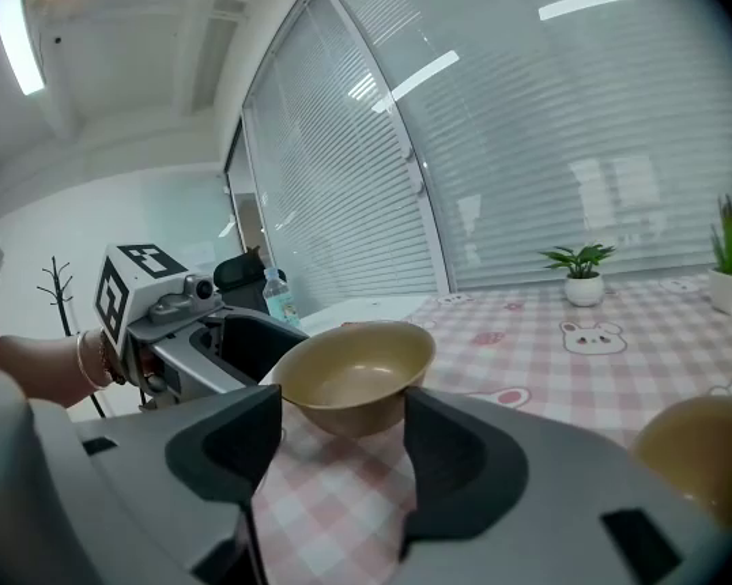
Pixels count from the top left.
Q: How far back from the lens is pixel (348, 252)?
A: around 30.5 inches
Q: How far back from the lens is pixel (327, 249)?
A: around 34.1 inches
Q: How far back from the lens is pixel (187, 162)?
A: around 59.1 inches
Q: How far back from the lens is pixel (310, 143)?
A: around 29.0 inches
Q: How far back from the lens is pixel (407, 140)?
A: around 18.3 inches
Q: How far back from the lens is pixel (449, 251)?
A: around 20.1 inches
